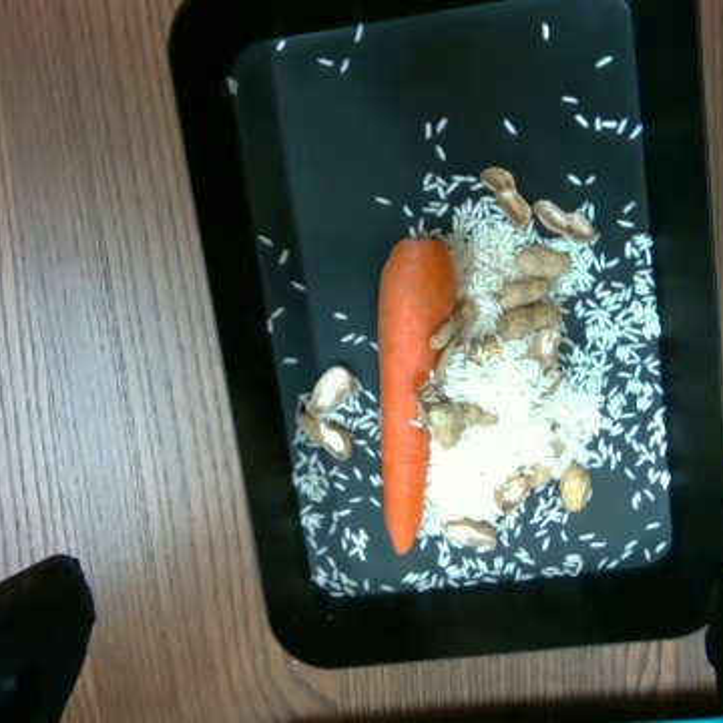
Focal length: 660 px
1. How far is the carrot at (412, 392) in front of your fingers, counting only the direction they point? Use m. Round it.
0.16 metres.
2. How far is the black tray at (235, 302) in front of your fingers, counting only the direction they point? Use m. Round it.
0.19 metres.
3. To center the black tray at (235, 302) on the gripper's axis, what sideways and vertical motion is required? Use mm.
Left by 72 millimetres, down by 28 millimetres.
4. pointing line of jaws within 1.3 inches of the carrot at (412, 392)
No.
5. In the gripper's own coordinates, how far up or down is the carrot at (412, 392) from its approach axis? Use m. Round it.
Down by 0.05 metres.
